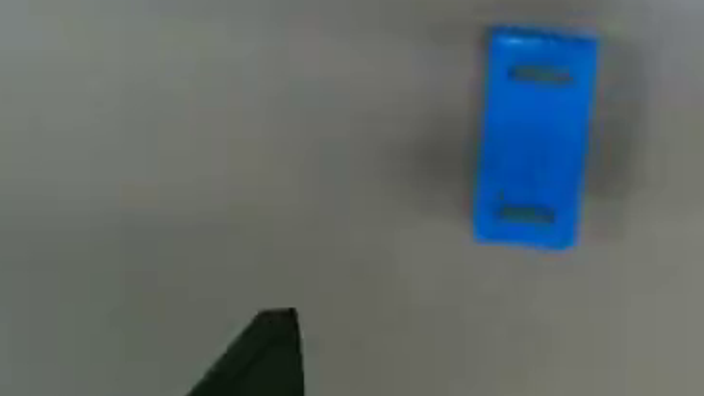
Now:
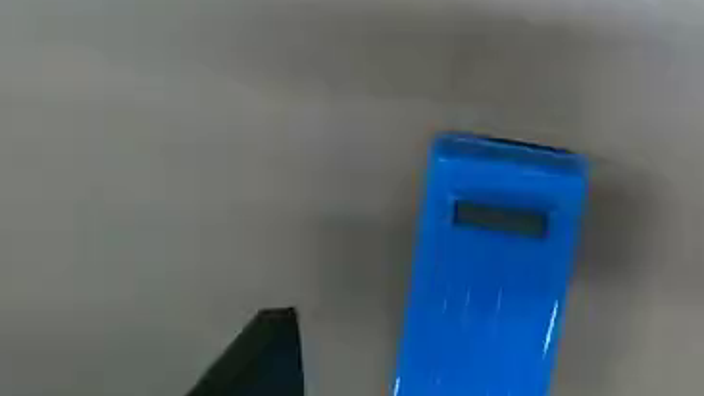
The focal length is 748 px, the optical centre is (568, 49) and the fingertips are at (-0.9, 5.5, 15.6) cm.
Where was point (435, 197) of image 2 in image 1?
[496, 65]
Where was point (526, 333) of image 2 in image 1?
[563, 149]
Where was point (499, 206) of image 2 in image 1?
[539, 70]
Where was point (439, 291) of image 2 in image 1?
[503, 126]
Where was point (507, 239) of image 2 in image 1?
[547, 88]
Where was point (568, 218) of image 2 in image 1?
[587, 74]
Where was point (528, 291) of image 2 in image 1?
[563, 123]
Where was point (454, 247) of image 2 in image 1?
[510, 95]
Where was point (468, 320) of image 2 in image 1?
[523, 141]
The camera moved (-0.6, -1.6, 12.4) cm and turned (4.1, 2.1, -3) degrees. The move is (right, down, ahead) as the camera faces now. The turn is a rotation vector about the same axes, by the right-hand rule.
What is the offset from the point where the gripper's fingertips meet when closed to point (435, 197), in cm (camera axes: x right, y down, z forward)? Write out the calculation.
Same point in image 1: (496, 65)
Lens distortion: small
With the camera's turn undone = (496, 65) rotated by (-4.1, -2.1, 3) degrees = (466, 114)
Parallax in y = 114 - 197 = -83 px
Pixels from centre = 114 - 49 = 65 px
Depth = (focal length × move down - pixels from centre × move ahead) / parallax = (748 × (-1.6) - 65 × 12.4) / (-83) = (-1196.8 - 806) / (-83) = -2002.8 / (-83) = 24.1 cm
Right of the camera = (x - centre x) × depth / focal length = (435 - 568) × 24.1 / 748 = -4.3 cm
Down from the camera = (y - centre y) × depth / focal length = (197 - 49) × 24.1 / 748 = 4.8 cm
From the fingertips = (right, down, depth) - fingertips = (-4.3, 4.8, 24.1) - (-0.9, 5.5, 15.6) = (-3.4, -0.7, 8.5) cm
Between the fingers? no
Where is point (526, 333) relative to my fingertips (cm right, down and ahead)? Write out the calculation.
Same point in image 1: (563, 149)
Lens distortion: small
With the camera's turn undone = (563, 149) rotated by (-4.1, -2.1, 3) degrees = (529, 203)
Parallax in y = 203 - 333 = -130 px
Pixels from centre = 203 - 49 = 154 px
Depth = (focal length × move down - pixels from centre × move ahead) / parallax = (748 × (-1.6) - 154 × 12.4) / (-130) = (-1196.8 - 1909.6) / (-130) = -3106.4 / (-130) = 23.9 cm
Right of the camera = (x - centre x) × depth / focal length = (526 - 568) × 23.9 / 748 = -1.3 cm
Down from the camera = (y - centre y) × depth / focal length = (333 - 49) × 23.9 / 748 = 9.1 cm
From the fingertips = (right, down, depth) - fingertips = (-1.3, 9.1, 23.9) - (-0.9, 5.5, 15.6) = (-0.4, 3.6, 8.3) cm
Between the fingers? no
